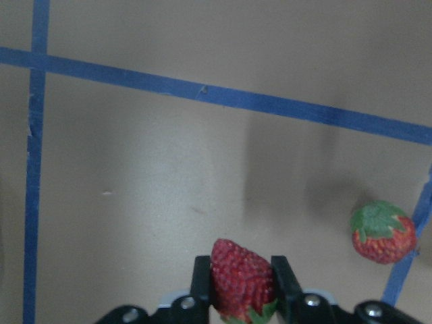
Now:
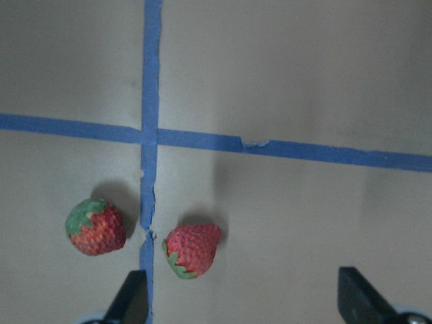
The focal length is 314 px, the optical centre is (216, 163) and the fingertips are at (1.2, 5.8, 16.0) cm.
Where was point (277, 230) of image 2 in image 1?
out of view
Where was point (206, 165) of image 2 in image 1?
out of view
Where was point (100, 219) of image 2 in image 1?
[405, 223]
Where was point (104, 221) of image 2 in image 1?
[409, 226]
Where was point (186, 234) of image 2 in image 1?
out of view
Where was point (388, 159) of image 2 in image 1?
out of view
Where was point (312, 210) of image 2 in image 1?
out of view
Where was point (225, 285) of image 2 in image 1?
out of view
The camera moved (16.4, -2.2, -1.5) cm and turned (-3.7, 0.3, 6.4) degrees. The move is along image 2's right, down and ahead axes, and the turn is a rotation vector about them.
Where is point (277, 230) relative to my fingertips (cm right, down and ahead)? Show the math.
Same point in image 1: out of view, so can't triangulate
Depth by eye ≈ 19.7 cm
Right of the camera = (x − centre x) × depth / focal length = (277 − 216) × 19.7 / 314 = 3.8 cm
Down from the camera = (y − centre y) × depth / focal length = (230 − 163) × 19.7 / 314 = 4.2 cm
Offset = (right, down, depth) − fingertips = (3.8, 4.2, 19.7) − (1.2, 5.8, 16.0) = (2.6, -1.6, 3.7) cm
Between the fingers? no
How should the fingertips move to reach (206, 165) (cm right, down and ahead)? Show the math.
Same point in image 1: out of view, so can't triangulate
Depth by eye ≈ 18.7 cm
Right of the camera = (x − centre x) × depth / focal length = (206 − 216) × 18.7 / 314 = -0.6 cm
Down from the camera = (y − centre y) × depth / focal length = (165 − 163) × 18.7 / 314 = 0.1 cm
Offset = (right, down, depth) − fingertips = (-0.6, 0.1, 18.7) − (1.2, 5.8, 16.0) = (-1.8, -5.7, 2.7) cm
Between the fingers? no
